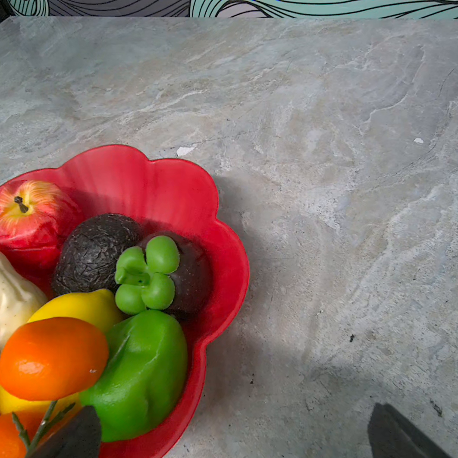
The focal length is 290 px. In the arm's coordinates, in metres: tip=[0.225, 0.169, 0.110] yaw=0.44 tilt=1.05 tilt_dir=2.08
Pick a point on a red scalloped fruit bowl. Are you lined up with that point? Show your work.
Red scalloped fruit bowl: pixel (163, 192)
Where the gripper would land if lowered vertically: (251, 438)
Error right in the picture: about -0.067 m
Error up in the picture: about 0.173 m
Picture right, in the arm's axes = (cos(yaw), sin(yaw)) = (cos(0.44), sin(0.44)) = (0.905, 0.426)
Picture up, in the arm's axes = (-sin(yaw), cos(yaw)) = (-0.426, 0.905)
Move = error right * picture right + error up * picture up = -0.067 * (0.905, 0.426) + 0.173 * (-0.426, 0.905) = (-0.134, 0.128) m
New position = tip + move = (0.225, 0.169) + (-0.134, 0.128) = (0.091, 0.297) m
Length of the move = sqrt((-0.134)^2 + 0.128^2) = 0.185 m
Lined up (within 0.02 m)? 0.185 >= 0.02, so no
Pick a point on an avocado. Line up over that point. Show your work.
Avocado: pixel (105, 234)
Where the gripper would land if lowered vertically: (251, 438)
Error right in the picture: about -0.094 m
Error up in the picture: about 0.115 m
Picture right, in the arm's axes = (cos(yaw), sin(yaw)) = (cos(0.44), sin(0.44)) = (0.905, 0.426)
Picture up, in the arm's axes = (-sin(yaw), cos(yaw)) = (-0.426, 0.905)
Move = error right * picture right + error up * picture up = -0.094 * (0.905, 0.426) + 0.115 * (-0.426, 0.905) = (-0.134, 0.064) m
New position = tip + move = (0.225, 0.169) + (-0.134, 0.064) = (0.091, 0.233) m
Length of the move = sqrt((-0.134)^2 + 0.064^2) = 0.148 m
Lined up already (within 0.02 m)? 0.148 >= 0.02, so no
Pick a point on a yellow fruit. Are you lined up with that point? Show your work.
Yellow fruit: pixel (94, 308)
Where the gripper would land if lowered vertically: (251, 438)
Error right in the picture: about -0.091 m
Error up in the picture: about 0.064 m
Picture right, in the arm's axes = (cos(yaw), sin(yaw)) = (cos(0.44), sin(0.44)) = (0.905, 0.426)
Picture up, in the arm's axes = (-sin(yaw), cos(yaw)) = (-0.426, 0.905)
Move = error right * picture right + error up * picture up = -0.091 * (0.905, 0.426) + 0.064 * (-0.426, 0.905) = (-0.110, 0.019) m
New position = tip + move = (0.225, 0.169) + (-0.110, 0.019) = (0.115, 0.188) m
Length of the move = sqrt((-0.110)^2 + 0.019^2) = 0.112 m
Lined up (within 0.02 m)? 0.112 >= 0.02, so no
